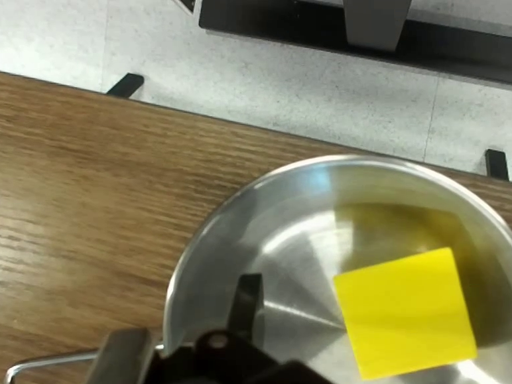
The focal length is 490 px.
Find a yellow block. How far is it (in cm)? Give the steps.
Position in the image: (404, 314)
Opposite edges: (346, 330), (466, 301)
Size in pixels = sqrt((466 - 346)**2 + (330 - 301)**2) = 123 px
Real size ~ 4.3 cm
Distance = focal length * real size / size in pixels = 490 * 4.3 / 123 = 17.1 cm
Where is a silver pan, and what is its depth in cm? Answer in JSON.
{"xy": [300, 277], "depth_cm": 19.1}
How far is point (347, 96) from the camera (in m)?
0.871
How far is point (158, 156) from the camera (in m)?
0.196
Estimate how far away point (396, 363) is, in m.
0.173
